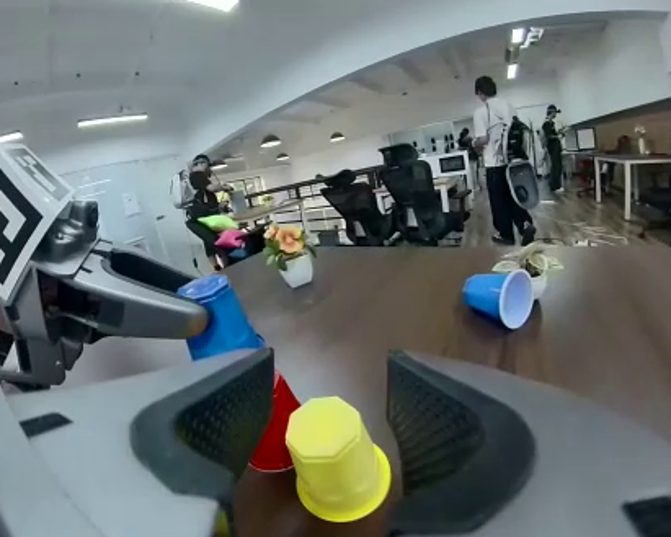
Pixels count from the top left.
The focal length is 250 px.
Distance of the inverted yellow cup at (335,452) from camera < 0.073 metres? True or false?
False
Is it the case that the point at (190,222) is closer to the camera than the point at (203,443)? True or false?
False
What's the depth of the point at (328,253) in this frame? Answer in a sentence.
The z-distance from the camera to the point at (328,253) is 0.746 metres.
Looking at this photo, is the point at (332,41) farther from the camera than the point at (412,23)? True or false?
True
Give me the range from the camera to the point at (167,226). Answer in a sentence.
The distance between the lens and the point at (167,226) is 4.306 metres.
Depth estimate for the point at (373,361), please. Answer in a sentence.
The depth of the point at (373,361) is 0.299 metres.
